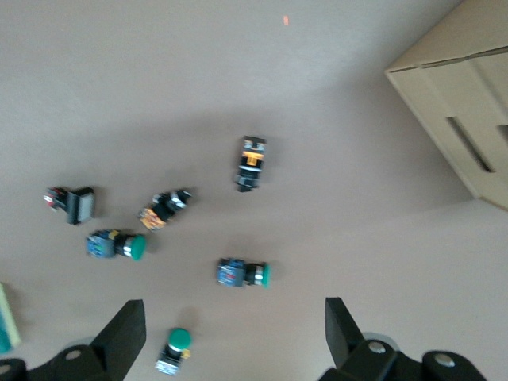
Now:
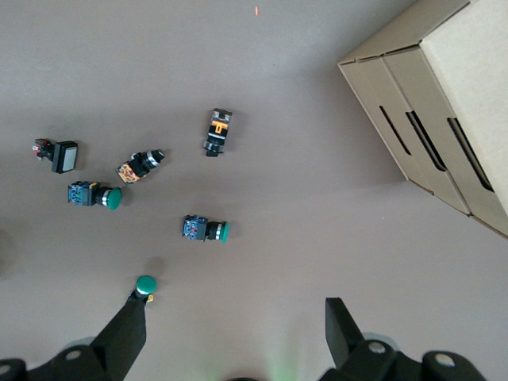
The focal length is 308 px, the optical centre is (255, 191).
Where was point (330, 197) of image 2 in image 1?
[385, 225]
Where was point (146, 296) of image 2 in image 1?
[181, 352]
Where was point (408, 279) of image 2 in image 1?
[484, 312]
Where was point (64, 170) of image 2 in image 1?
[81, 220]
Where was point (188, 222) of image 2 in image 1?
[223, 268]
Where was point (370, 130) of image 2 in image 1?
[428, 144]
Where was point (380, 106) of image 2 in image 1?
[449, 117]
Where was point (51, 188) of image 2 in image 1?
[68, 240]
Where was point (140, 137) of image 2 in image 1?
[163, 176]
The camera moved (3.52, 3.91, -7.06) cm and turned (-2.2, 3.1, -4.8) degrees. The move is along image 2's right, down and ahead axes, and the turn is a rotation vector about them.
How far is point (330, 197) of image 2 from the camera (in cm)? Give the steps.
Match in image 1: (385, 225)
Lens distortion: small
Without the rotation = (385, 225) rotated by (2.2, -3.1, 4.8) degrees = (363, 222)
Shift in x = 363 − 330 = 33 px
Pixels from centre = 363 − 255 = 108 px
Depth = (focal length × move right − pixels from centre × move ahead) ÷ shift = (308 × 3.52 − 108 × (-7.06)) ÷ 33 = (1084.16 − (-762.48)) ÷ 33 = 1846.64 ÷ 33 = 56.0 cm
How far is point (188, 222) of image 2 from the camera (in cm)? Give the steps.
Match in image 1: (223, 268)
Lens distortion: small
Without the rotation = (223, 268) rotated by (2.2, -3.1, 4.8) degrees = (201, 252)
Shift in y = 252 − 222 = 30 px
Pixels from centre = 252 − 191 = 61 px
Depth = (focal length × move down − pixels from centre × move ahead) ÷ shift = (308 × 3.91 − 61 × (-7.06)) ÷ 30 = (1204.28 − (-430.66)) ÷ 30 = 1634.94 ÷ 30 = 54.5 cm
